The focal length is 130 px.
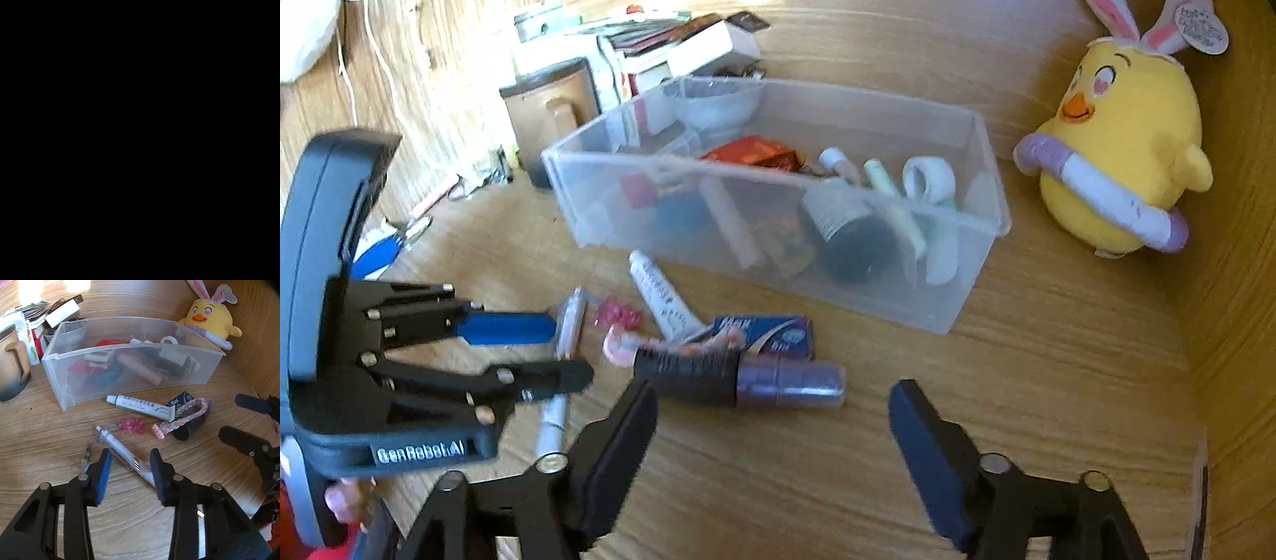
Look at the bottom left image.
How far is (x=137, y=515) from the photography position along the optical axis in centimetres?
9.6

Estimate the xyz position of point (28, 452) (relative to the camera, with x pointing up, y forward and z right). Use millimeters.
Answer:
(-38, 108, -127)

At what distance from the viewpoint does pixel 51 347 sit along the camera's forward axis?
9.9 cm

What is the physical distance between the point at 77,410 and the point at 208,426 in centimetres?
17.6

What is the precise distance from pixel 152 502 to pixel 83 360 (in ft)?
0.49

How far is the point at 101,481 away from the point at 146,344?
12.9cm

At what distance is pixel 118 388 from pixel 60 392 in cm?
7.3

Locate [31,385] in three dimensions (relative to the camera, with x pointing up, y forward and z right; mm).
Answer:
(60, 166, -188)

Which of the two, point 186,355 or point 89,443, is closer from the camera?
point 89,443

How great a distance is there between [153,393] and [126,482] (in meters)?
0.13

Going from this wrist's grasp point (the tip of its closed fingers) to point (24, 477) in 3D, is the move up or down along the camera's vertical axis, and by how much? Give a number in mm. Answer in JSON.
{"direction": "down", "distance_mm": 29}

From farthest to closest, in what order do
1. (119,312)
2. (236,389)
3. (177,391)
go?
1. (119,312)
2. (236,389)
3. (177,391)

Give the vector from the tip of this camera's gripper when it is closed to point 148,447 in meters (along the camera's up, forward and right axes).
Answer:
(0.005, 0.008, 0.018)

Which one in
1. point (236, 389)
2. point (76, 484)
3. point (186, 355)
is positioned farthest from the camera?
point (236, 389)

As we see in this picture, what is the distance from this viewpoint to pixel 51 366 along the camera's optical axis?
9.5 cm

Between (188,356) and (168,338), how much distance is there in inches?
5.07

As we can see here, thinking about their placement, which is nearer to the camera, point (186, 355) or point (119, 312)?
point (186, 355)

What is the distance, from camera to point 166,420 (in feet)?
0.51

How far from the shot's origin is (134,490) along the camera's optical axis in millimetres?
110

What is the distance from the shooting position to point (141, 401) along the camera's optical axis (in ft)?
0.51

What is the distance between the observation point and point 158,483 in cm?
8.1

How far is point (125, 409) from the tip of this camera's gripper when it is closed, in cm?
5.6

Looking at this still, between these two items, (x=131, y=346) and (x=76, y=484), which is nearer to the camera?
(x=76, y=484)

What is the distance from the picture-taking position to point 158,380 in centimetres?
17.9

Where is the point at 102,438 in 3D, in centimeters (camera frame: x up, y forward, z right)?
(-1.8, 13.1, -3.8)

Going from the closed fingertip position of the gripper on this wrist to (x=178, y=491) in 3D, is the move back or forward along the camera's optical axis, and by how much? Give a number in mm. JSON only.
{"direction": "back", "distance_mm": 62}

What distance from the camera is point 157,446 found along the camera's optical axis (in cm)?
14.0
